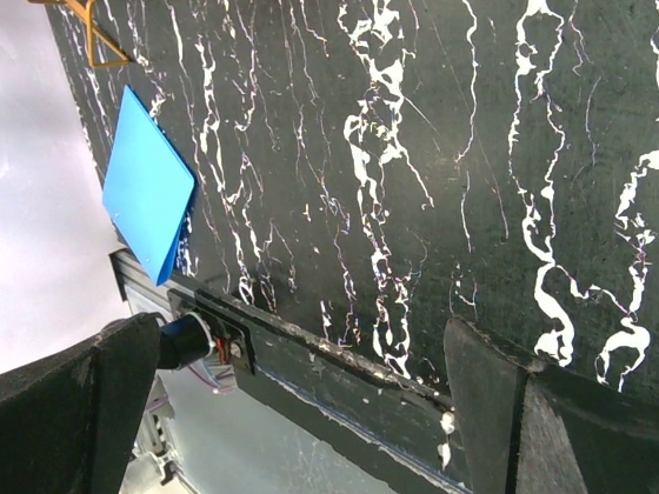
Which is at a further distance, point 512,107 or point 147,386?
point 512,107

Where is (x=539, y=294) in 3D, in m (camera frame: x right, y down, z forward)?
(0.127, 0.029, 0.309)

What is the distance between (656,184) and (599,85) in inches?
2.14

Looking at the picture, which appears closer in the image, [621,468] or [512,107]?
[621,468]

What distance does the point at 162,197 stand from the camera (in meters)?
0.633

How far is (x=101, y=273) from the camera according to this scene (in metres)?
0.874

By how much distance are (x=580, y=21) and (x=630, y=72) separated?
0.110ft

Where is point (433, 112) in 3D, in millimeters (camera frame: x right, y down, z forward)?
(64, -83, 319)

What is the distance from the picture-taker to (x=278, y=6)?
0.386 m

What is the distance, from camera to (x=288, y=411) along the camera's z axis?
605 millimetres

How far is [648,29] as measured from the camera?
226 mm

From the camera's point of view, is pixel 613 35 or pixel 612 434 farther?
pixel 613 35

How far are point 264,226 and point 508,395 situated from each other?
1.391ft

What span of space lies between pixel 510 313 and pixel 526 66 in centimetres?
15.1

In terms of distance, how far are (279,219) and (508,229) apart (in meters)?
0.232

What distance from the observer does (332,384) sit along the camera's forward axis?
519 mm

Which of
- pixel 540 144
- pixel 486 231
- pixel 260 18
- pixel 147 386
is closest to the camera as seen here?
pixel 147 386

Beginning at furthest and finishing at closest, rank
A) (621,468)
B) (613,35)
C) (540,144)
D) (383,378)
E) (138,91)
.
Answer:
(138,91) → (383,378) → (540,144) → (613,35) → (621,468)

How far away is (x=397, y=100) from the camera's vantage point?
337 millimetres

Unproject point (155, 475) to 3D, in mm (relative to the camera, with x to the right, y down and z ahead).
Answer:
(-369, 487, 1060)

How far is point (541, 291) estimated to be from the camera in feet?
1.007

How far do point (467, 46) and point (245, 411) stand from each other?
57.4 centimetres

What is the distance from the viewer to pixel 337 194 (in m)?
0.410
